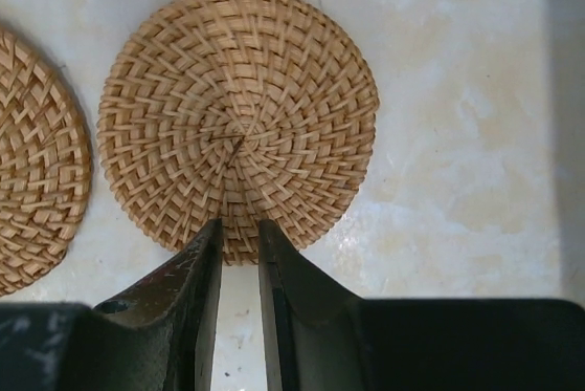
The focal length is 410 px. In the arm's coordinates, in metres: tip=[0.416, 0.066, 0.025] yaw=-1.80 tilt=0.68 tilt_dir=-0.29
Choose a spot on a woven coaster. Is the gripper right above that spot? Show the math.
Woven coaster: at (2, 154)
Going straight down, the gripper lands at: (239, 225)
Gap right in the picture ≈ -0.082 m
Gap up in the picture ≈ 0.027 m
Picture right, in the arm's axes = (cos(yaw), sin(yaw)) = (cos(-1.80), sin(-1.80)) = (-0.227, -0.974)
Picture up, in the arm's axes = (-sin(yaw), cos(yaw)) = (0.974, -0.227)
Move = gap right · picture right + gap up · picture up = -0.082 · (-0.227, -0.974) + 0.027 · (0.974, -0.227) = (0.045, 0.074) m
Target = tip + move = (0.416, 0.066) + (0.045, 0.074) = (0.461, 0.140) m
Length of the move = √(0.045² + 0.074²) = 0.087 m
Lined up (within 0.02 m)? 0.087 ≥ 0.02, so no
